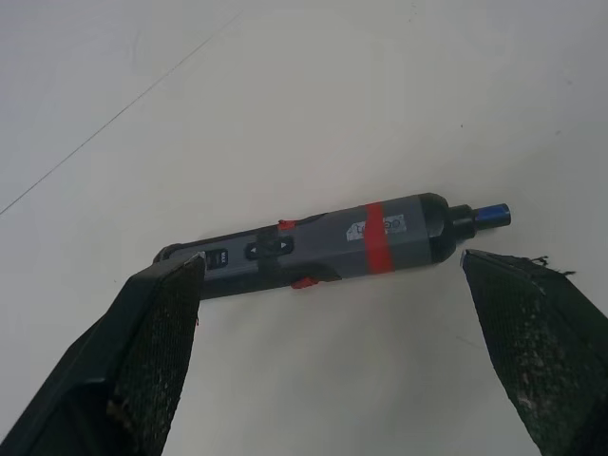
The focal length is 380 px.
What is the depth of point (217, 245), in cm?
18.7
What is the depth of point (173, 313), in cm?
7.8
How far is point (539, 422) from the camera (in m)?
0.070
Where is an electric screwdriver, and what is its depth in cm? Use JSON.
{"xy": [410, 232], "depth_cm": 15.9}
